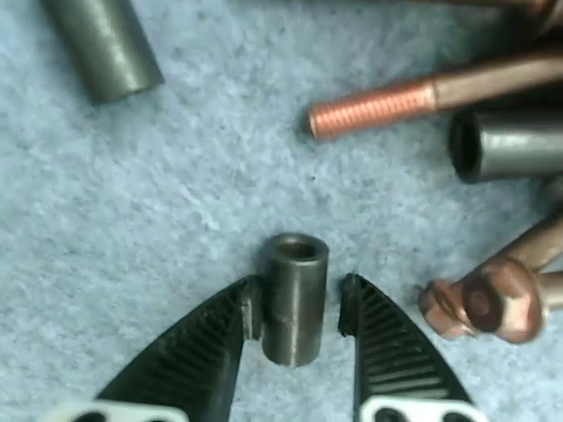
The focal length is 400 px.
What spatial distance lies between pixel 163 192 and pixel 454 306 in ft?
0.278

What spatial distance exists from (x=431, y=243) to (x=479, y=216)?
0.015m

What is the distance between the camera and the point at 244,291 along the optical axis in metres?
0.106

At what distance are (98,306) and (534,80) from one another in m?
0.133

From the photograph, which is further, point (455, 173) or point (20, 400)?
point (20, 400)

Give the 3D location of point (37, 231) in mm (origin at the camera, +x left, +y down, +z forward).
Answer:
(73, 6, 114)

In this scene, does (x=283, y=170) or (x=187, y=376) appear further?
(x=283, y=170)

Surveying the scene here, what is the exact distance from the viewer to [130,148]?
4.12 inches

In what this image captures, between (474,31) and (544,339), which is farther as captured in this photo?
(544,339)

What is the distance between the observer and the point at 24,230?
11.4cm

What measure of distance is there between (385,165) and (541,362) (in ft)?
0.287

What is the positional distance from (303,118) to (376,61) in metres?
0.022

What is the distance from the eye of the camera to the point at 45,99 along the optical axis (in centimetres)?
10.0

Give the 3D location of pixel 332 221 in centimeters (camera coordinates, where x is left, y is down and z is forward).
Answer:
(-1.2, 0.3, 11.2)

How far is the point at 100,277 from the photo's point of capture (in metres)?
0.120

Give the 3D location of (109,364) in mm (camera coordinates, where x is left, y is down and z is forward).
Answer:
(61, 51, 133)

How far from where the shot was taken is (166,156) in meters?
0.105

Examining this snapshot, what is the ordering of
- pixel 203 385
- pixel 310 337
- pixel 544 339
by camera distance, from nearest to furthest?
pixel 203 385
pixel 310 337
pixel 544 339

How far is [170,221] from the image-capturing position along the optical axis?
113 millimetres

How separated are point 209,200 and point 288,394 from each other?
0.074m

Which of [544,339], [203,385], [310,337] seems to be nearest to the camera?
[203,385]

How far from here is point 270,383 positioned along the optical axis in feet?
0.443

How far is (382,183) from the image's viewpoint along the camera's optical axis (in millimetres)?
108
